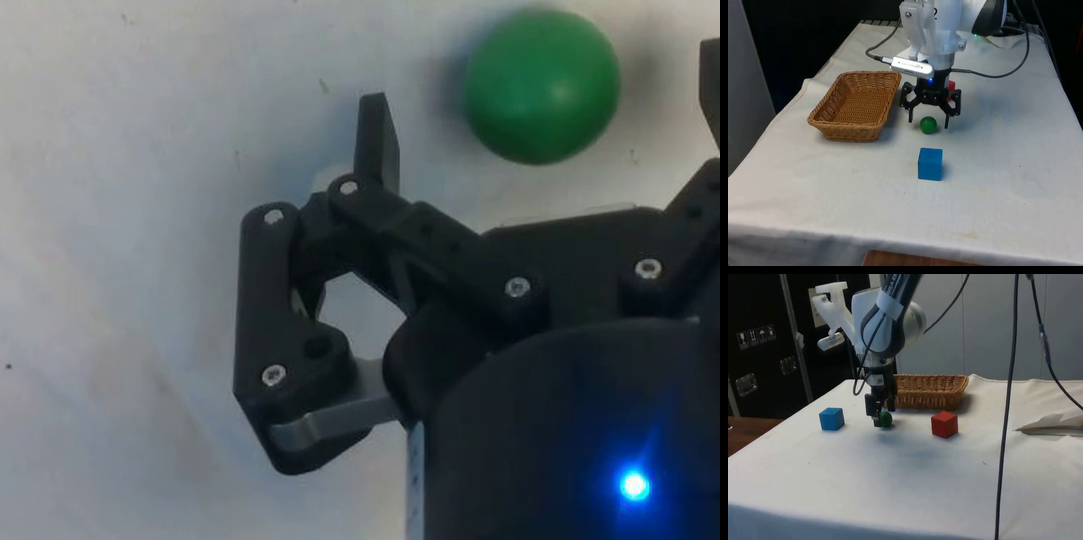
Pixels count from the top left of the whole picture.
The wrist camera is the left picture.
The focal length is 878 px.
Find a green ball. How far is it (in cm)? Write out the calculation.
Pixel: (542, 84)
Endpoints: (460, 85), (619, 85)
Size in pixels = 619 - 460 = 159 px
Physical size: about 4.3 cm
Depth = focal length * physical size / size in pixels = 878 * 4.3 / 159 = 23.7 cm
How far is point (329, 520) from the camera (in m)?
0.411
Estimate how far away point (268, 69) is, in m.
0.260
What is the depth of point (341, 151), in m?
0.280
